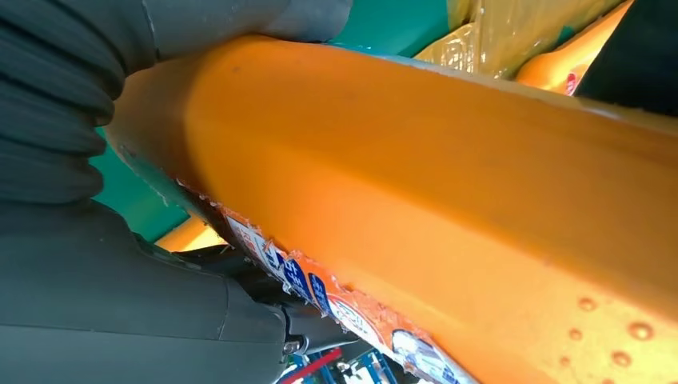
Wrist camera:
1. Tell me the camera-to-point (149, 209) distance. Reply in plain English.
That's 34.7 cm.
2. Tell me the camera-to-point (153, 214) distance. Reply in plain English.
That's 35.6 cm.
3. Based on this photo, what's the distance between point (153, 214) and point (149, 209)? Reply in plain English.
Looks like 1.1 cm.
